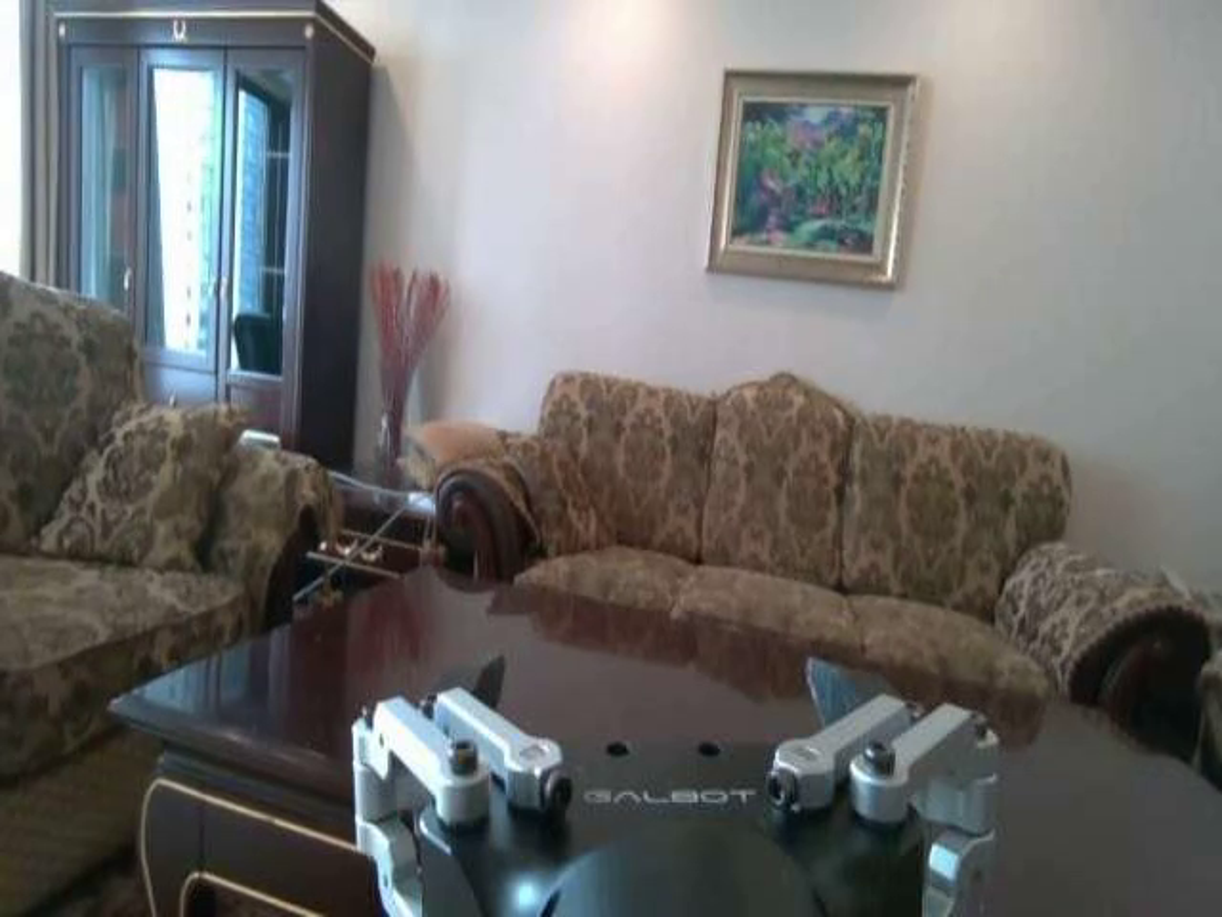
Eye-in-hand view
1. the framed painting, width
0.77 metres
